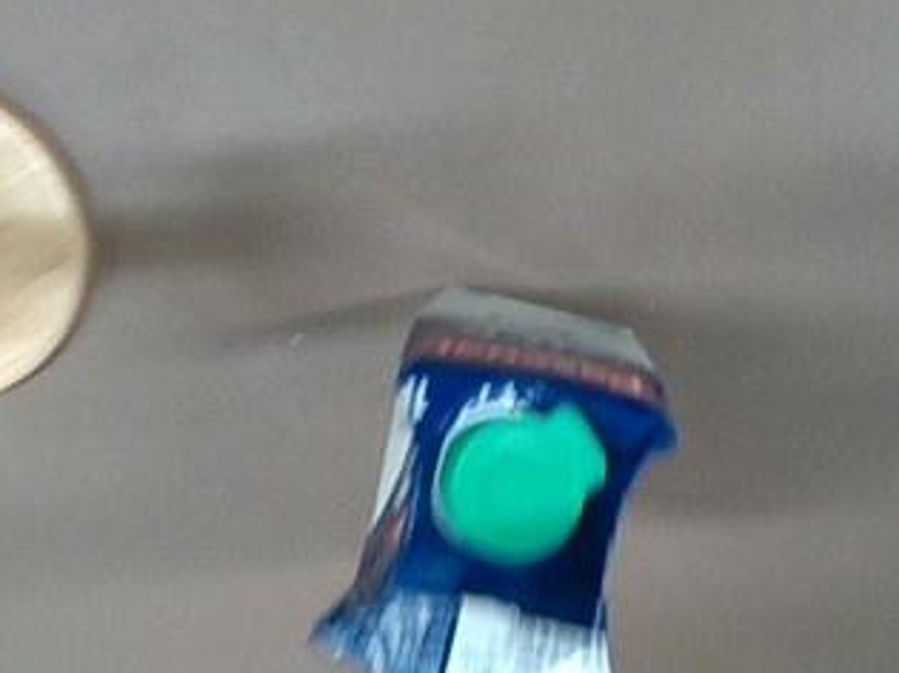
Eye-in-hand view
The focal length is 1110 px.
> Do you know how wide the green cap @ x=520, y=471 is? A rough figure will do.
Approximately 0.04 m.
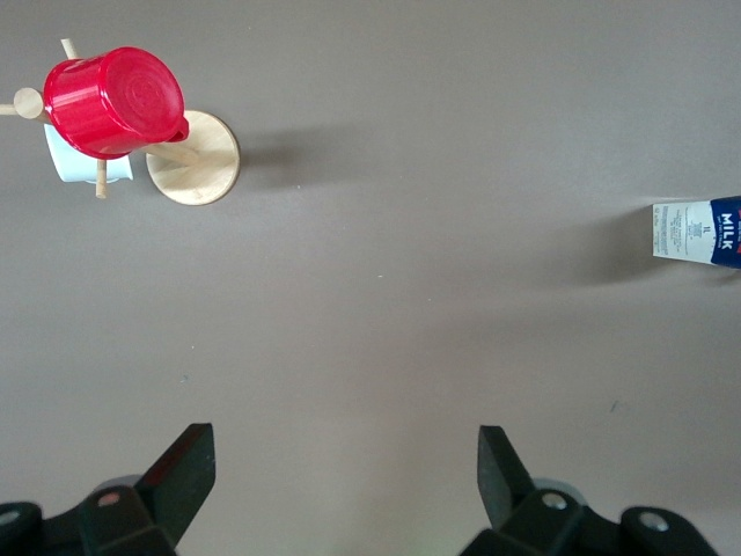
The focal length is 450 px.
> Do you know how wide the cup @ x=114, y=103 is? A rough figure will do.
Approximately 0.10 m.
